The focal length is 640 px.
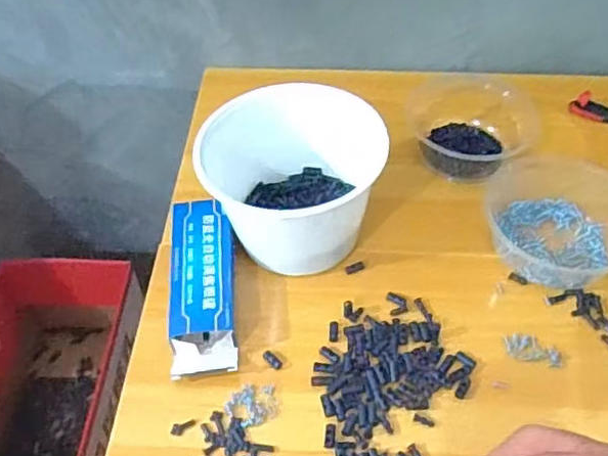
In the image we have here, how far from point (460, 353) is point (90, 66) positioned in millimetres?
589

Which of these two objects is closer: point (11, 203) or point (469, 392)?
point (469, 392)

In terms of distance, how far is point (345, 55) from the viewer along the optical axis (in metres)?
0.765

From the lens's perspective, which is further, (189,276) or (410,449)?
(189,276)

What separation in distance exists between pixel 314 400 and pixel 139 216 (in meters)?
0.605

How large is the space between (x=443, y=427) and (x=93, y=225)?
737mm

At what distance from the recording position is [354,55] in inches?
30.14

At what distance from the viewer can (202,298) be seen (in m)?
0.556

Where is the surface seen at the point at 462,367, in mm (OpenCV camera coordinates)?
(133, 117, 539)

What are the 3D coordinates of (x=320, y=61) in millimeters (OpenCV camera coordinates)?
(20, -200, 772)

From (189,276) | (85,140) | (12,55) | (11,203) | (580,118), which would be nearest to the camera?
(189,276)

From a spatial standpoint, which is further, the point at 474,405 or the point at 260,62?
the point at 260,62

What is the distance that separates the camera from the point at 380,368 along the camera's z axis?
0.539 meters

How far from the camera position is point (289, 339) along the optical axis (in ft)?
1.843

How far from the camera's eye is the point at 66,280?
1076 millimetres

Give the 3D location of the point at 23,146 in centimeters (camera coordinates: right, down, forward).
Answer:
(-41.3, -12.0, 93.7)

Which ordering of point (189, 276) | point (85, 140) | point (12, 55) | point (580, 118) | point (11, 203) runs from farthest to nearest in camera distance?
1. point (11, 203)
2. point (85, 140)
3. point (12, 55)
4. point (580, 118)
5. point (189, 276)

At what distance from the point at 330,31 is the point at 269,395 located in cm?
43.3

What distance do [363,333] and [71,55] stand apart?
0.532 meters

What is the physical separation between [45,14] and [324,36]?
0.342 m

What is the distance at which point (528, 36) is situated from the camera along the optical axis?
76.5 cm

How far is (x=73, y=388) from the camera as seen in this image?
3.558 ft

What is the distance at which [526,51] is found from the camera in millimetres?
777
